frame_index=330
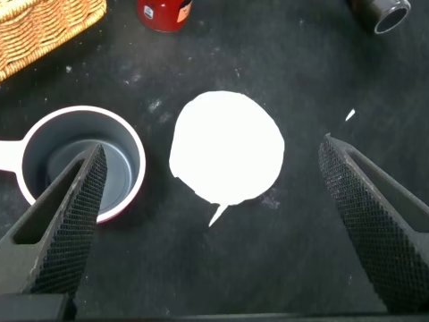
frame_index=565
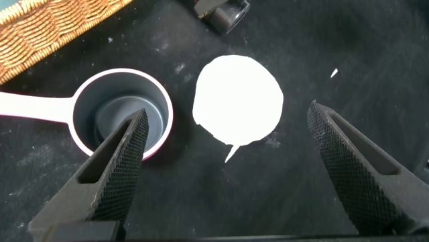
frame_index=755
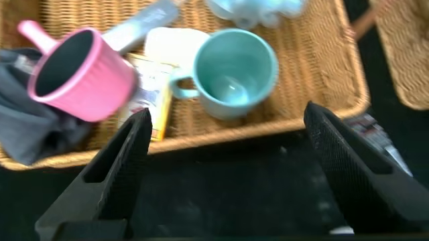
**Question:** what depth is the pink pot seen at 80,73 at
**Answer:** 18.3cm.

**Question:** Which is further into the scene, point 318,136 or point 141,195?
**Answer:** Point 141,195.

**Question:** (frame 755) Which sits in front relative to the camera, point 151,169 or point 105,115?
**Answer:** Point 105,115.

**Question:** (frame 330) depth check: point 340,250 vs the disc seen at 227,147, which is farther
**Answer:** Point 340,250.

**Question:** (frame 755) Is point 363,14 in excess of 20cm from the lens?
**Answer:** Yes.

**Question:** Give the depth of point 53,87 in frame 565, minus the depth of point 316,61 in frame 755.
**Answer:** -8.4cm.

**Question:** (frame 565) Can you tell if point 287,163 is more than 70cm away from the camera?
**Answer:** No.

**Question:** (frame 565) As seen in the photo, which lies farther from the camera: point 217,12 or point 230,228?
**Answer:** Point 217,12.

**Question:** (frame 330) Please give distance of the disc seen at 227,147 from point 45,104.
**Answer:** 17.1cm.

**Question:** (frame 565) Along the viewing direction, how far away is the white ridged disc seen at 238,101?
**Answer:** 24.3cm.

